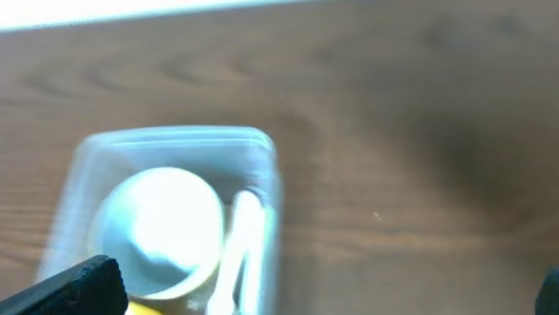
Left or right: which way must the jaws travel to line up with the container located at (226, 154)? Reply in plain English.
Aligning the TCP with the container requires a shift to the left.

Need to know: does aligning with the white fork require a leftward move of the jaws? (Y/N)
Y.

From the fingertips, how far forward (along the gripper axis) is the white fork? I need it in centimetres. Reply in plain English.
Looking down the gripper's axis, the fingertips are behind the white fork by 30.1 centimetres.

How much does the wrist need to advance for the fingertips to be even with the container? I need it in centimetres. Reply in plain English.
In the pointing direction, the distance still to close between the jaws and the container is 31.7 centimetres.

